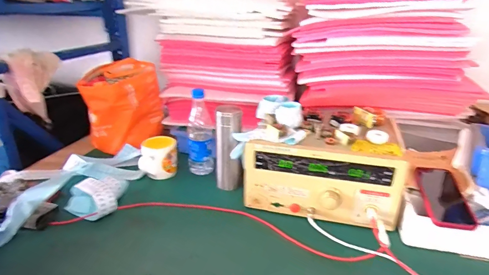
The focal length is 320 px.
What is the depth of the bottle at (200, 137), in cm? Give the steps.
Edges: (199, 88), (202, 175)
Physical size ≈ 23.2 cm
Size in pixels = sqrt((202 - 199)^2 + (175 - 88)^2) = 87 px
Depth = focal length * physical size / size in pixels = 320 * 23.2 / 87 = 85.3 cm
